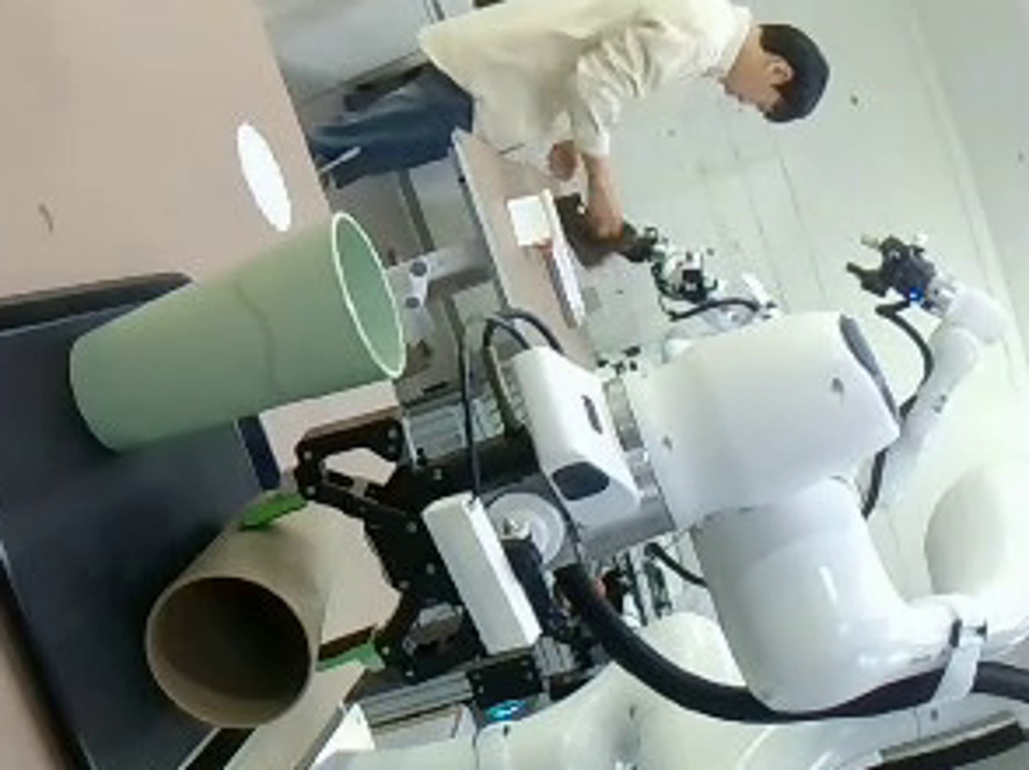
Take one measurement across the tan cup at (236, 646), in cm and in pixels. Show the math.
Actual size ≈ 10.3 cm
Endpoints: (236, 530), (236, 726)
Apparent size = 726 − 530 = 196 px
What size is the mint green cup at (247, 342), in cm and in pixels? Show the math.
Actual size ≈ 17.3 cm
Endpoints: (82, 409), (391, 285)
Apparent size = √((391 − 82)² + (409 − 285)²) = 333 px
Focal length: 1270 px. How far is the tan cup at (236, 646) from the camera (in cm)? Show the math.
Depth = focal length × actual size / apparent size = 1270 × 10.3 / 196 = 66.7 cm
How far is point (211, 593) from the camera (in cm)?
66.8
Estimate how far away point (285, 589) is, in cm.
61.4
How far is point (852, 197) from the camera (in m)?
4.880
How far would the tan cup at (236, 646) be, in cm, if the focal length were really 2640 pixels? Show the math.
Depth = focal length × actual size / apparent size = 2640 × 10.3 / 196 = 138.7 cm
